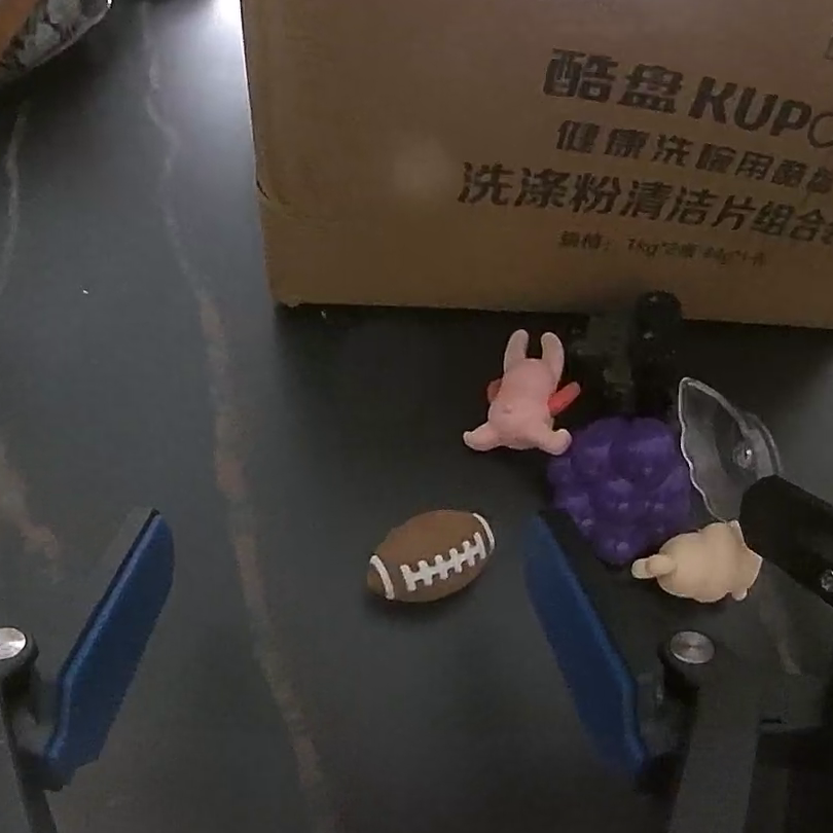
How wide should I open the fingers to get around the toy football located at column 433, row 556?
roughly 2.8 centimetres
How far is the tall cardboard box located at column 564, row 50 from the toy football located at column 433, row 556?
roughly 11.6 centimetres
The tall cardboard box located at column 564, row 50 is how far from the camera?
roughly 12.2 centimetres
